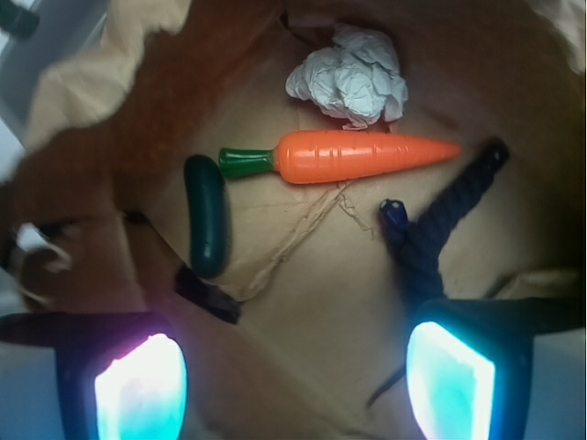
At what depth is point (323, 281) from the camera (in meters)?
0.18

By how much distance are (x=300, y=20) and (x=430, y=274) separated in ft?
0.49

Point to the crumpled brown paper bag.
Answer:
(303, 312)

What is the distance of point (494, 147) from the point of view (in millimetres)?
158

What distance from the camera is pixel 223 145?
184mm

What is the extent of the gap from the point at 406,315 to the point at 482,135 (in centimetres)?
11.0

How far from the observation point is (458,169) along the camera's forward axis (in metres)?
0.17

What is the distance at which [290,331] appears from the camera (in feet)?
0.58

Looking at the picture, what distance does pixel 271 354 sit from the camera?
0.18 m

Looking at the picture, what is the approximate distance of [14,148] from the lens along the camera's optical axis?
28.0 cm

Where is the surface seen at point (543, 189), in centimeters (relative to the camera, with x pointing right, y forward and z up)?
(14.6, 15.5, 1.9)

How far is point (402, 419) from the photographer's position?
16.8 centimetres

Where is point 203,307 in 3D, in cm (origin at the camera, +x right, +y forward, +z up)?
(-4.5, 18.0, -5.0)

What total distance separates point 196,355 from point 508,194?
203 millimetres

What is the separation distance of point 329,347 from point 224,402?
72 mm
